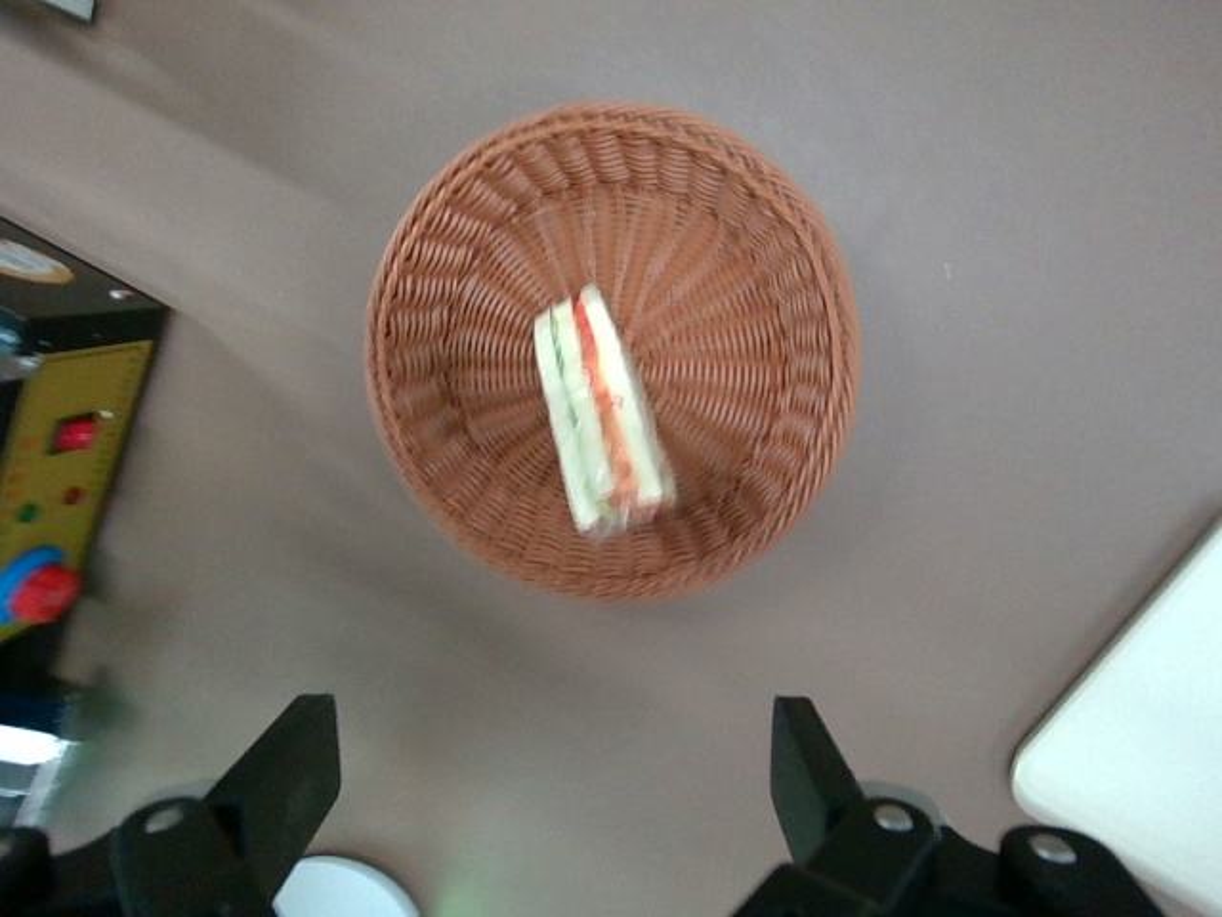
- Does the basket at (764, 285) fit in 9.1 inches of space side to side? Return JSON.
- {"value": false}
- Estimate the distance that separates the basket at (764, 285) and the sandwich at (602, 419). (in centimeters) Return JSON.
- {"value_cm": 13.9}
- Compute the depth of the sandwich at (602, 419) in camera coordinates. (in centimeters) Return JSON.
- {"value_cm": 40.5}
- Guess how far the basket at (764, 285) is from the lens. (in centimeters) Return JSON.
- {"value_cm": 45.4}
